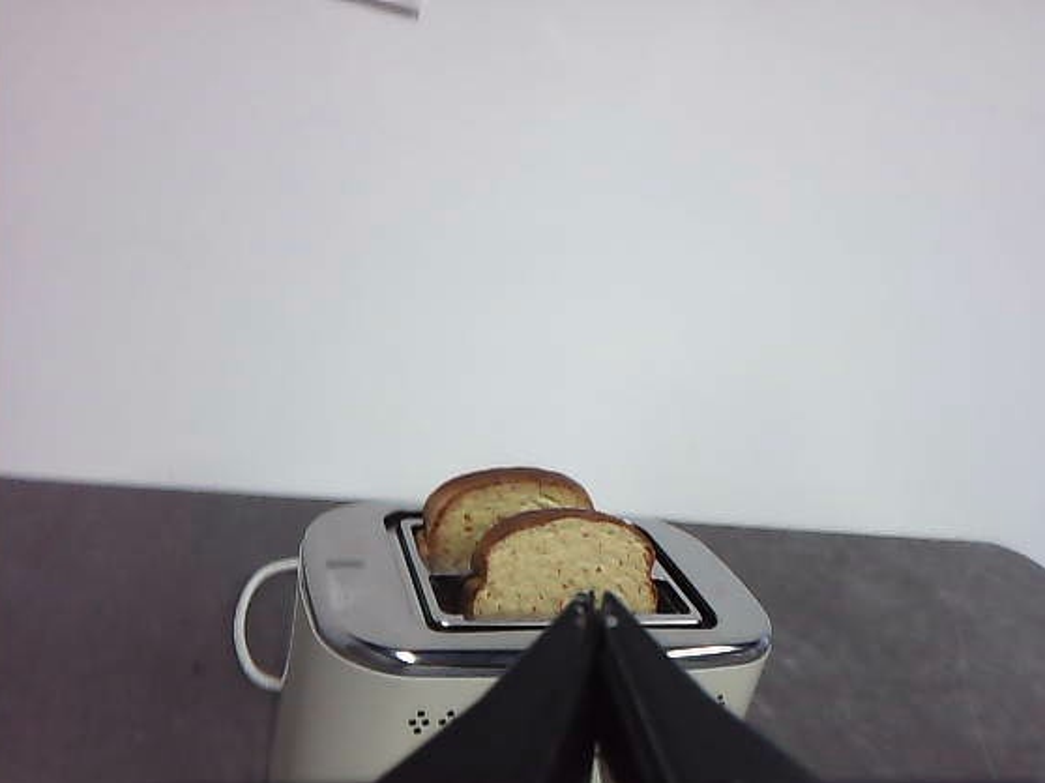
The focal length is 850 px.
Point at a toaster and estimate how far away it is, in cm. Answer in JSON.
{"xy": [386, 660], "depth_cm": 37.4}
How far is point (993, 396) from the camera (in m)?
1.118
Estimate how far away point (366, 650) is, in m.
0.375
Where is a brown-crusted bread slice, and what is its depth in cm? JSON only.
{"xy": [545, 557], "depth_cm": 43.1}
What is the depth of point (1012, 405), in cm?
113.5
